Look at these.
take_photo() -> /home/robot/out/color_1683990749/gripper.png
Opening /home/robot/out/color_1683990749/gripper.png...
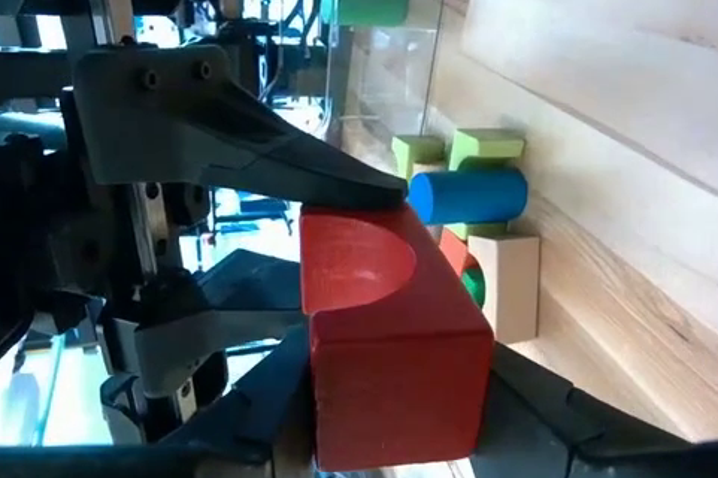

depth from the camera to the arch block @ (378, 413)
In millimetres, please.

81 mm

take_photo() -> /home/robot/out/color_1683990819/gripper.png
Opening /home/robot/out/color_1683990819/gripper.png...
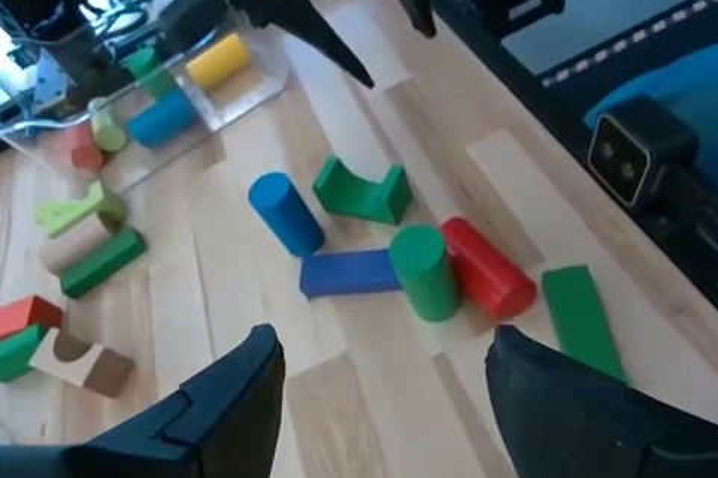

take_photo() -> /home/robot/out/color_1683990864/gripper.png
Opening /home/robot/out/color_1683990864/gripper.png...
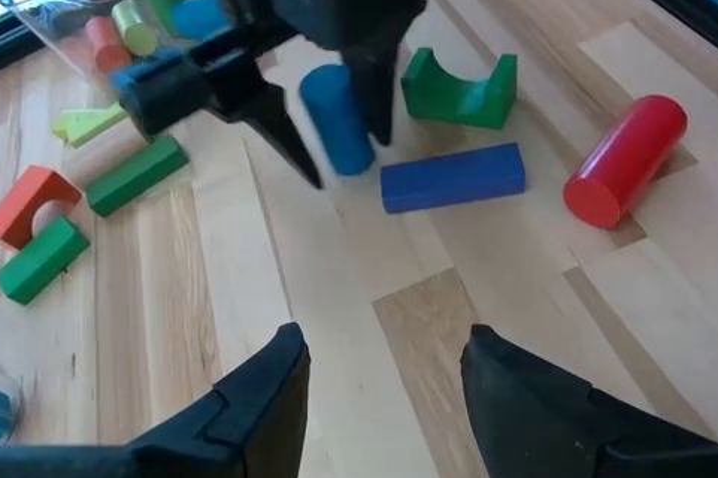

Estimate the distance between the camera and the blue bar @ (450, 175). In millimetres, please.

258 mm

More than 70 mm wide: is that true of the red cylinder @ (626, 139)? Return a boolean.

false

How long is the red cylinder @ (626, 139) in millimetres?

68 mm

